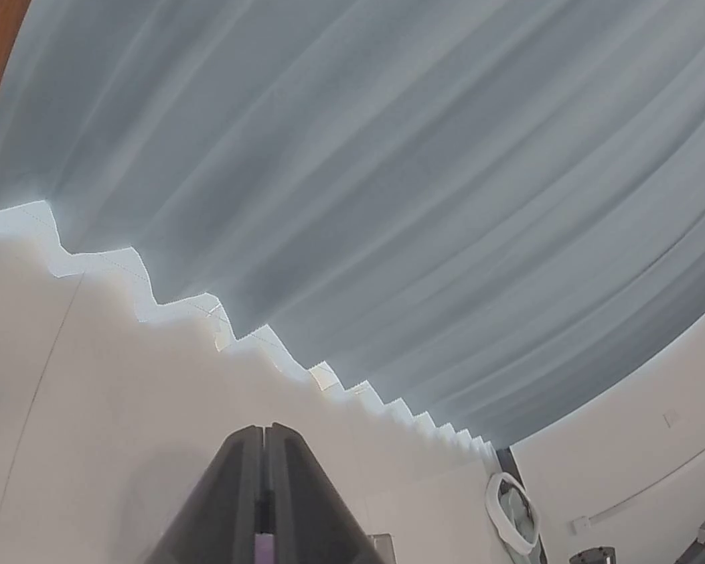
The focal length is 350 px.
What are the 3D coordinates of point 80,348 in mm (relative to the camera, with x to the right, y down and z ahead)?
(-423, 118, 437)

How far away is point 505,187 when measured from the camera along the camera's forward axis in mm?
668

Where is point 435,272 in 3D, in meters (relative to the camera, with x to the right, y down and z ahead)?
(0.170, -0.017, 0.723)

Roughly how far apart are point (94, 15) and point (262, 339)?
2.477ft

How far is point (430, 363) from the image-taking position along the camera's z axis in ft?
3.364

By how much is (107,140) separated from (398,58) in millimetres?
410

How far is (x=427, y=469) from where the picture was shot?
118.6 cm

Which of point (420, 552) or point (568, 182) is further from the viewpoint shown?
point (420, 552)

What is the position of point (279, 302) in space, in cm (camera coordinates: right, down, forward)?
(-14.2, 4.2, 68.0)

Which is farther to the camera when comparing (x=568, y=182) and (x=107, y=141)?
(x=568, y=182)

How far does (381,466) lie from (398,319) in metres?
0.479

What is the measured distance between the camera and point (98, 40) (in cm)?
29.3

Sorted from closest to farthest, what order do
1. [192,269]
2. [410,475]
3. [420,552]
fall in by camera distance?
[192,269] → [420,552] → [410,475]

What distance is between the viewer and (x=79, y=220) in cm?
42.0

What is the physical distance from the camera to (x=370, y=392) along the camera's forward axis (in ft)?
3.788

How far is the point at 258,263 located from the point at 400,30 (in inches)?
19.17

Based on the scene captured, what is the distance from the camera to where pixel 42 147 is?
1.153 feet

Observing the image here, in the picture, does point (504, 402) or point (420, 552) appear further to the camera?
point (504, 402)

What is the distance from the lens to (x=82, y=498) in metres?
0.329

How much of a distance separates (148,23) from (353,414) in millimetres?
1030

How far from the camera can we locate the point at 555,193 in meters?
0.657

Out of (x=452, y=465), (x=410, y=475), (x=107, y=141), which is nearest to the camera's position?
(x=107, y=141)

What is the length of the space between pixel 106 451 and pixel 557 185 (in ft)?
2.973
